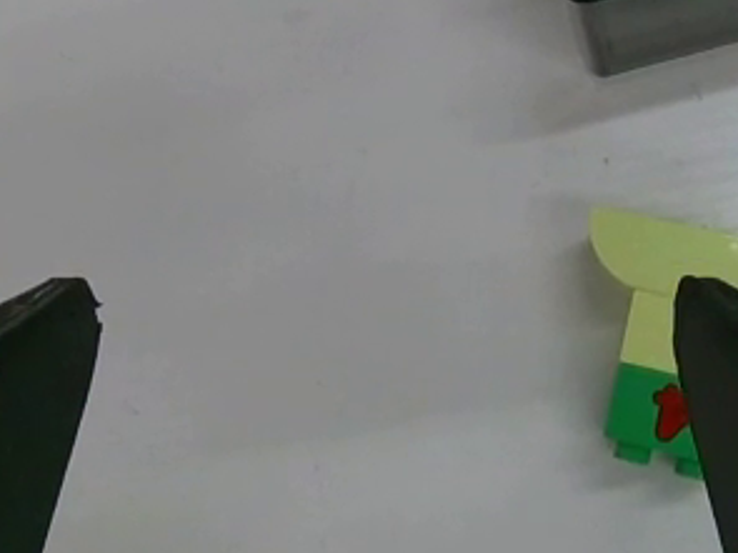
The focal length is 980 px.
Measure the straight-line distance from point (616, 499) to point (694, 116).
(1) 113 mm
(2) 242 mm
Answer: (1) 113 mm
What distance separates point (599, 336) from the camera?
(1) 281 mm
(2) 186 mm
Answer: (1) 281 mm
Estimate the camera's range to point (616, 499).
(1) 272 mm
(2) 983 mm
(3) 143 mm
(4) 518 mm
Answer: (1) 272 mm
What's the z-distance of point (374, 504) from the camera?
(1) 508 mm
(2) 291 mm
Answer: (2) 291 mm
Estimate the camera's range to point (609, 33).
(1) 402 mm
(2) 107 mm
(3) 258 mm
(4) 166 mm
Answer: (3) 258 mm
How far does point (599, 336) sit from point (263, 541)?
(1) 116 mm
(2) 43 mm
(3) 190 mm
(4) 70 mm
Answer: (1) 116 mm
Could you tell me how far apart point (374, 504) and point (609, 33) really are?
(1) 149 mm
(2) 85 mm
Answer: (1) 149 mm
